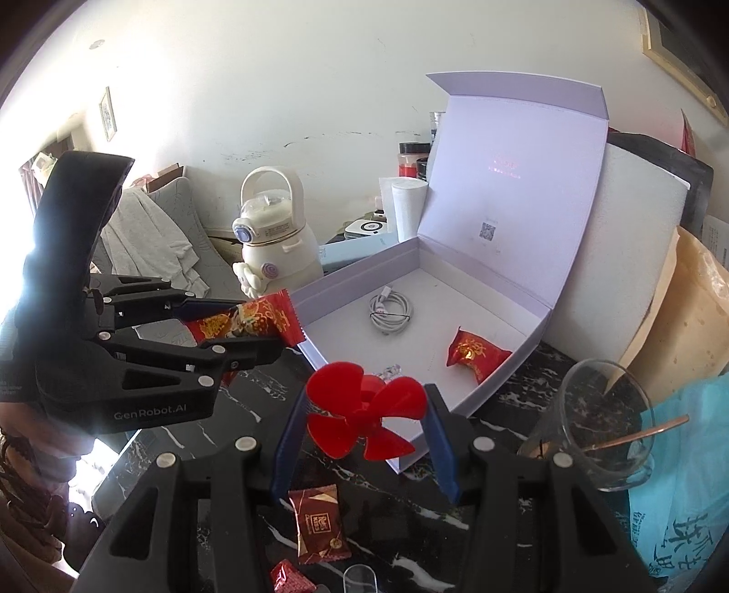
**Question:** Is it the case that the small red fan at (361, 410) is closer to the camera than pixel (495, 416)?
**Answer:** yes

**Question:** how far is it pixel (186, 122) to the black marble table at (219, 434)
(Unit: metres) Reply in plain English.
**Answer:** roughly 1.064 meters

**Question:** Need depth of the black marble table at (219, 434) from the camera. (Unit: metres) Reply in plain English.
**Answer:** Roughly 0.254 meters.

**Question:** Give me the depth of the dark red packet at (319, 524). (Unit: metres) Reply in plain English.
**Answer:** Roughly 0.175 meters from the viewpoint.

